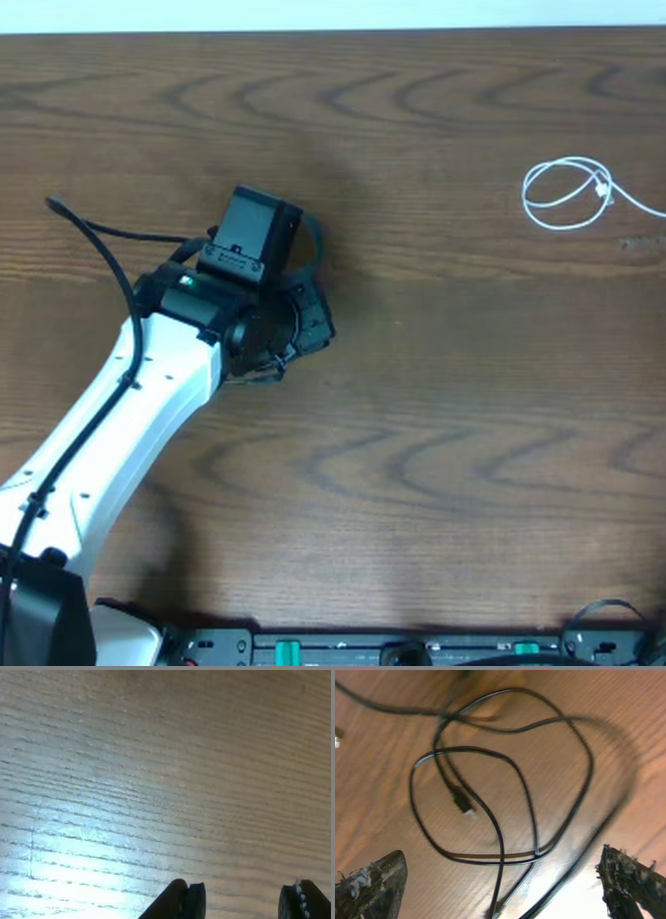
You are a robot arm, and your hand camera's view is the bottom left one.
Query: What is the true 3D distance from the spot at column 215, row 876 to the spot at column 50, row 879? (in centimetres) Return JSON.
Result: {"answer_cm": 8.8}
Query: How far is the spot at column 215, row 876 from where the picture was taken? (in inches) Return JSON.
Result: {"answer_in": 8.7}
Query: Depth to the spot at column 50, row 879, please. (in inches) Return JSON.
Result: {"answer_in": 8.0}
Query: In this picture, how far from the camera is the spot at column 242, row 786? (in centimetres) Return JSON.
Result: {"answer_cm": 20.4}
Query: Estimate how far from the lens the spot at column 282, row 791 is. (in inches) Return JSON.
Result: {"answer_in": 8.3}
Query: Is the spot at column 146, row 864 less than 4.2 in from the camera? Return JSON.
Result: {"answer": false}
